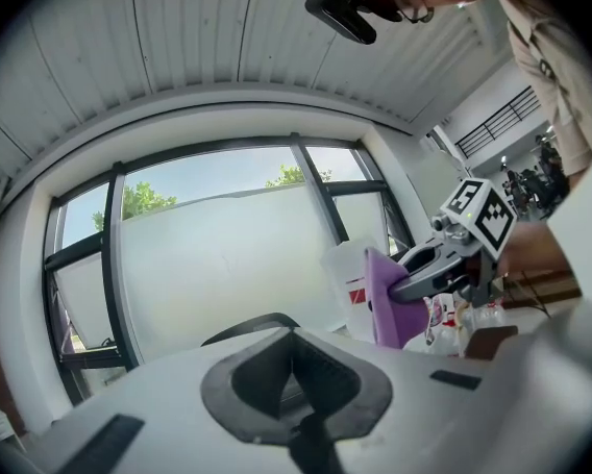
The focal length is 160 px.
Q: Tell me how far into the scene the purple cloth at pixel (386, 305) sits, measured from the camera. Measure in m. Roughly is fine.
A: Looks like 0.18 m.
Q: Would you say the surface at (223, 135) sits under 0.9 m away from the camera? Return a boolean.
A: false
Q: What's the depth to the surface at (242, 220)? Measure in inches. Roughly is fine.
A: Its depth is about 43 in.
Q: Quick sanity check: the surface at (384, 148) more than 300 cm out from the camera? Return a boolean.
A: false
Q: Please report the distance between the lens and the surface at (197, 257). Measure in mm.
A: Around 933 mm.
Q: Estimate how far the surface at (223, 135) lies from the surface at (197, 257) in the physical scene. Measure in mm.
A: Roughly 1081 mm in a straight line.
